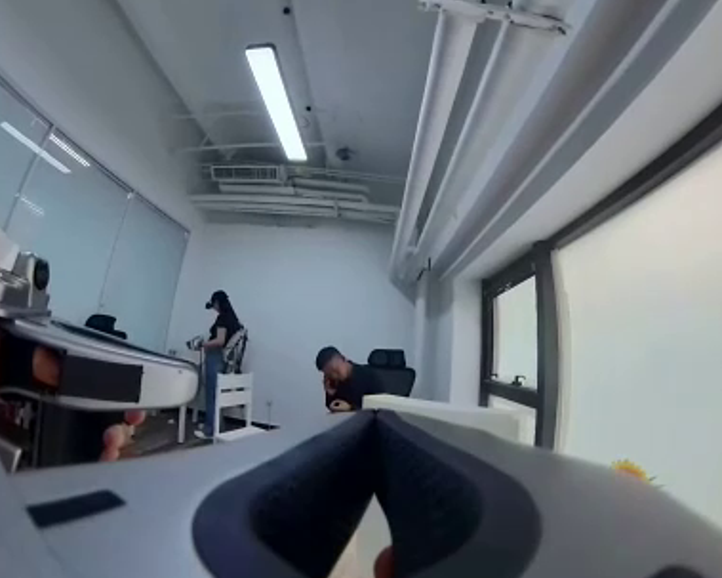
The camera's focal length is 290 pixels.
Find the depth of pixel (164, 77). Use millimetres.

Depth: 2418 mm.

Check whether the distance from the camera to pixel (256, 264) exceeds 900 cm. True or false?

False.

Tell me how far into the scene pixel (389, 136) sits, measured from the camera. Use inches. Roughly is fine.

About 108 in.

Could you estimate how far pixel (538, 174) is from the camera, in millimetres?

About 1084 mm.

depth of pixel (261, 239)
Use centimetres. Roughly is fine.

Around 377 cm.

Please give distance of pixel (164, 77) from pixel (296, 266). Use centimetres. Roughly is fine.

Approximately 279 cm.

